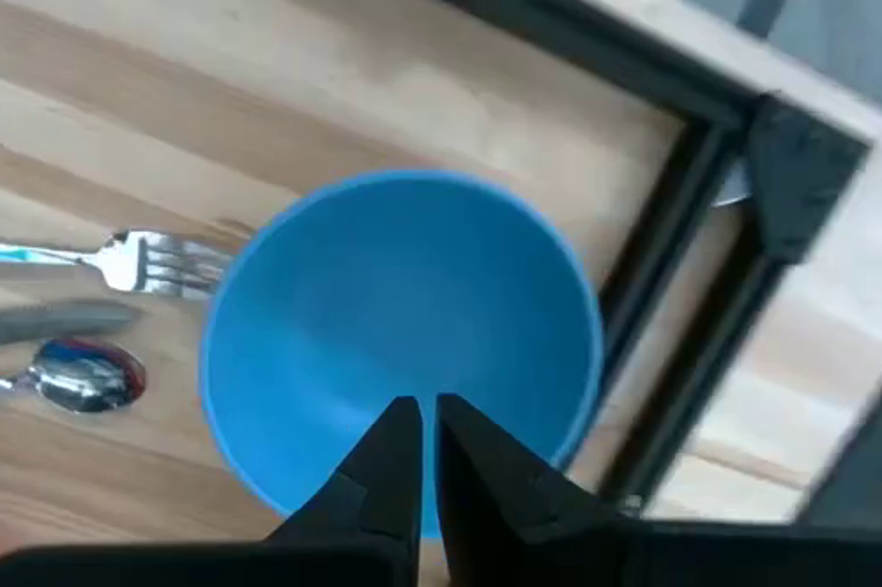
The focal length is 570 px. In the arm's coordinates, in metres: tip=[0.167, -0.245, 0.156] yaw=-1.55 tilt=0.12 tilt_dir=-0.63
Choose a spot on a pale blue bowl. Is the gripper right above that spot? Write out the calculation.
Pale blue bowl: pixel (405, 290)
Where the gripper would land: (365, 268)
Gap right in the picture ≈ 0.019 m
Gap up in the picture ≈ -0.011 m
Picture right, in the arm's axes = (cos(yaw), sin(yaw)) = (cos(-1.55), sin(-1.55)) = (0.021, -1.000)
Picture up, in the arm's axes = (-sin(yaw), cos(yaw)) = (1.000, 0.021)
Move = gap right × picture right + gap up × picture up = 0.019 × (0.021, -1.000) + (-0.011) × (1.000, 0.021) = (-0.011, -0.019) m
Goal = tip + move = (0.167, -0.245) + (-0.011, -0.019) = (0.156, -0.264) m
Length of the move = √((-0.011)² + (-0.019)²) = 0.022 m
Lined up (within 0.02 m)? 0.022 ≥ 0.02, so no
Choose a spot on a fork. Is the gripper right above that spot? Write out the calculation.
Fork: pixel (151, 262)
Where the gripper would land: (365, 268)
Gap right in the picture ≈ -0.097 m
Gap up in the picture ≈ 0.004 m
Picture right, in the arm's axes = (cos(yaw), sin(yaw)) = (cos(-1.55), sin(-1.55)) = (0.021, -1.000)
Picture up, in the arm's axes = (-sin(yaw), cos(yaw)) = (1.000, 0.021)
Move = gap right × picture right + gap up × picture up = -0.097 × (0.021, -1.000) + 0.004 × (1.000, 0.021) = (0.002, 0.097) m
Goal = tip + move = (0.167, -0.245) + (0.002, 0.097) = (0.169, -0.148) m
Length of the move = √(0.002² + 0.097²) = 0.097 m
Lined up (within 0.02 m)? 0.097 ≥ 0.02, so no
